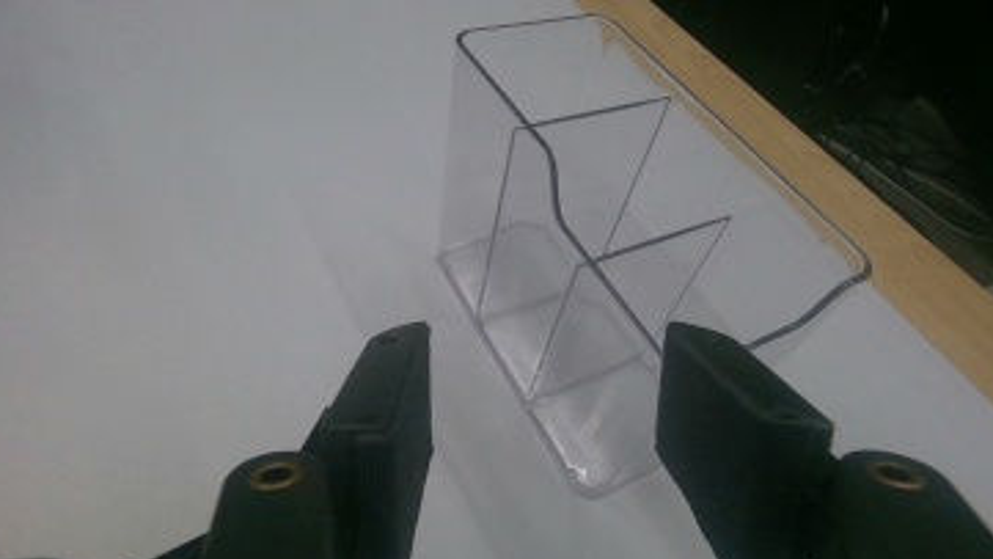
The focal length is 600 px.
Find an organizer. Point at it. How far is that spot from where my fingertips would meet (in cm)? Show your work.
Where the fingertips would meet: at (528, 365), depth ≈ 11.2 cm
Organizer: at (603, 161), depth ≈ 20.3 cm
Forward = object depth - fingertip depth = 20.3 - 11.2 = 9.1 cm
Right of the fingertips ≈ 3.3 cm
Down from the fingertips ≈ -6.4 cm
Total distance = √(forward² + right² + down²) = √(9.1² + 3.3² + (-6.4)²) = 11.6 cm
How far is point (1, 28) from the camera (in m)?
0.313
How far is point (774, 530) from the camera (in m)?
0.073
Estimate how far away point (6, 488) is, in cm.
18.4
